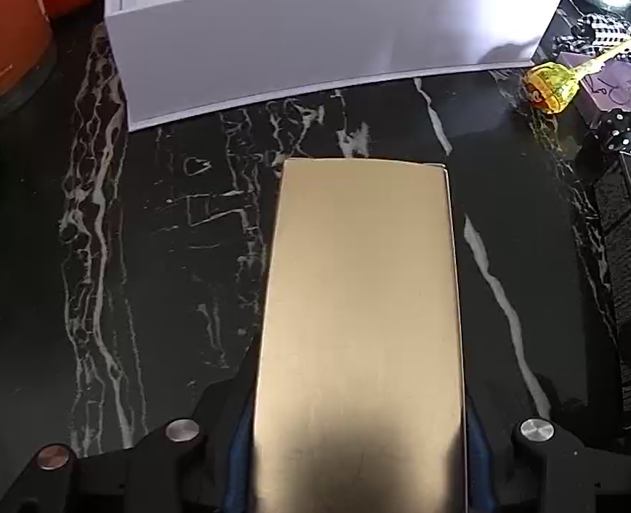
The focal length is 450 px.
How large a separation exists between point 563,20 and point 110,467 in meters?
0.365

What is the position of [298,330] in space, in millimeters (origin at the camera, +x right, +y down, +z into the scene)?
(-4, 16, 95)

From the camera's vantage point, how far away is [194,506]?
0.070 meters

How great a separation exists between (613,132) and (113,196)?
23.0 cm

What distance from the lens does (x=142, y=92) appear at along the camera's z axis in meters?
0.165

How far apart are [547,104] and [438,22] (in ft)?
0.230

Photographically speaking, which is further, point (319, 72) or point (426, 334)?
point (319, 72)

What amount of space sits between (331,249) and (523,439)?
59mm

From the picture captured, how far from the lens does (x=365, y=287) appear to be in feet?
0.326

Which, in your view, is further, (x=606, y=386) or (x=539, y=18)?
(x=539, y=18)

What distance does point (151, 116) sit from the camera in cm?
17.9

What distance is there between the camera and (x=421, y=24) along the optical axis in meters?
0.179

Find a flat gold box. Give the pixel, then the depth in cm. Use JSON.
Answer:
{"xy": [360, 356], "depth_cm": 9.2}

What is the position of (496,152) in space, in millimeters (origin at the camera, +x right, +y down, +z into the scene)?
(82, -47, 188)

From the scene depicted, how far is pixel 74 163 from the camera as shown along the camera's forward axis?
0.557ft

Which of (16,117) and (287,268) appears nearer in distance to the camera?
(287,268)

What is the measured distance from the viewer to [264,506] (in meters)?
0.079

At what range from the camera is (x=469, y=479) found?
82mm
